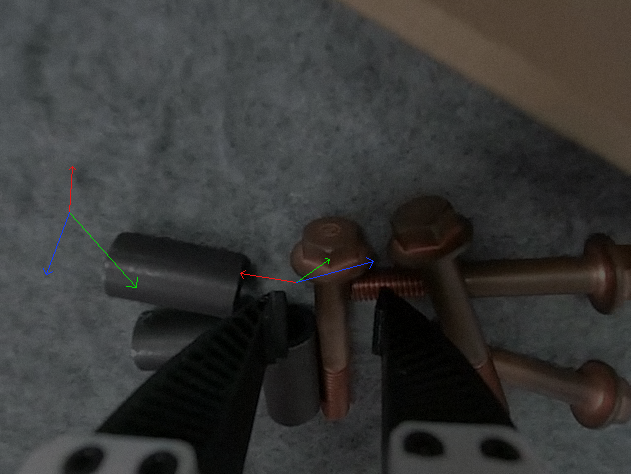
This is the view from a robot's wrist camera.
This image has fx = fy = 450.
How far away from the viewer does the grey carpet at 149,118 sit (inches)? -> 4.0 inches.
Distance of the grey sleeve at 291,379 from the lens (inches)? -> 5.2 inches.
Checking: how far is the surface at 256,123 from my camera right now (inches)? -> 4.0 inches.
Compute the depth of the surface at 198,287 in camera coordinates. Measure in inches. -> 4.7 inches.
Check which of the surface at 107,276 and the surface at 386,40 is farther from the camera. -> The surface at 107,276.
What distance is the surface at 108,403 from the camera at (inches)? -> 6.1 inches.
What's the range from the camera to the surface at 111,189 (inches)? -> 4.4 inches.
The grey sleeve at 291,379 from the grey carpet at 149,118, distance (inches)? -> 3.2 inches.
